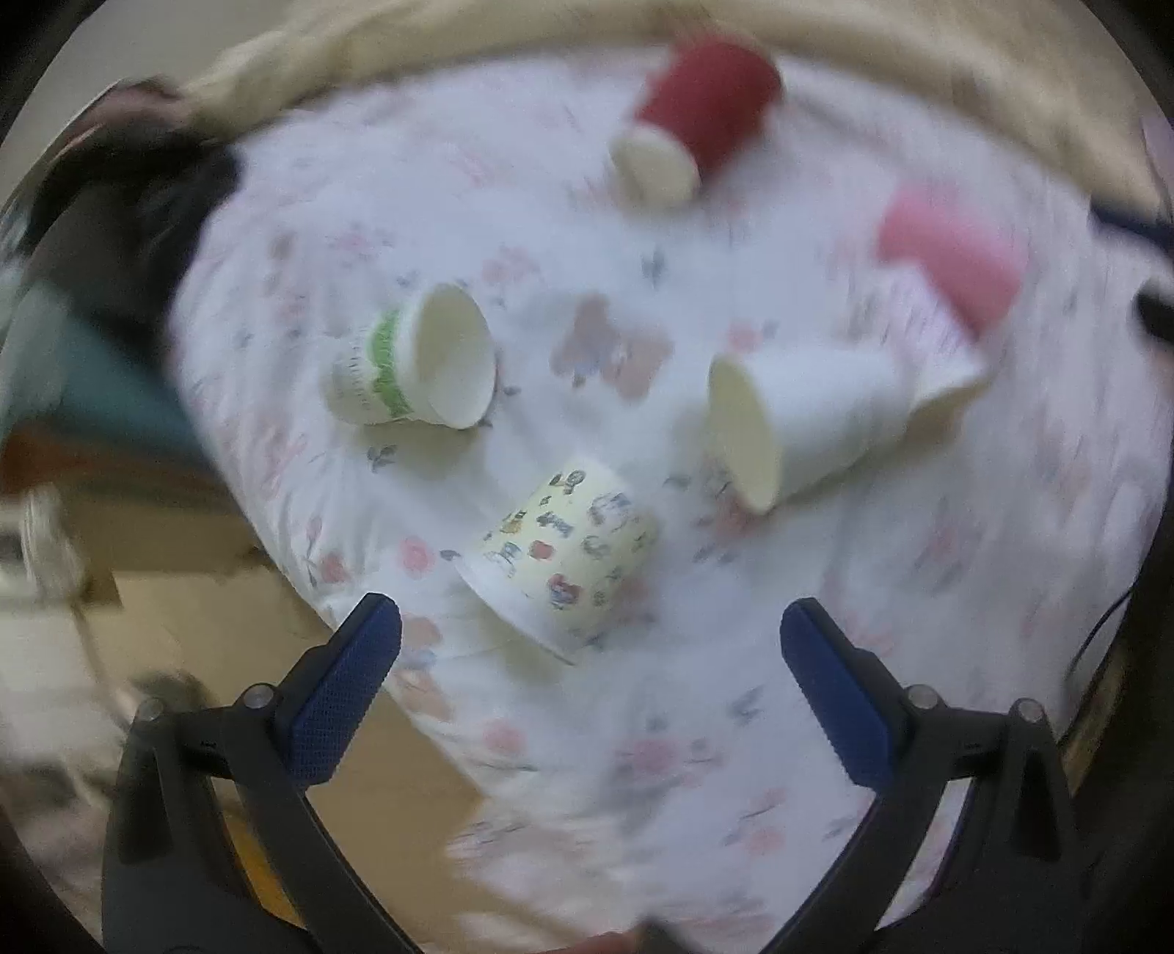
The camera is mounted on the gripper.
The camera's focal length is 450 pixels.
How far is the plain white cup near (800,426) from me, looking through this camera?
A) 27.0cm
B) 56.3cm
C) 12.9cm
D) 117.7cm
C) 12.9cm
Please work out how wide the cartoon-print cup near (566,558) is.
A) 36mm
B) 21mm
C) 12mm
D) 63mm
D) 63mm
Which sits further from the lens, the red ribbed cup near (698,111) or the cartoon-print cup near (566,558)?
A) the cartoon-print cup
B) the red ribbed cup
B) the red ribbed cup
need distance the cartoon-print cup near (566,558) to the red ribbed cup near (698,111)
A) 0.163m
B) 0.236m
B) 0.236m
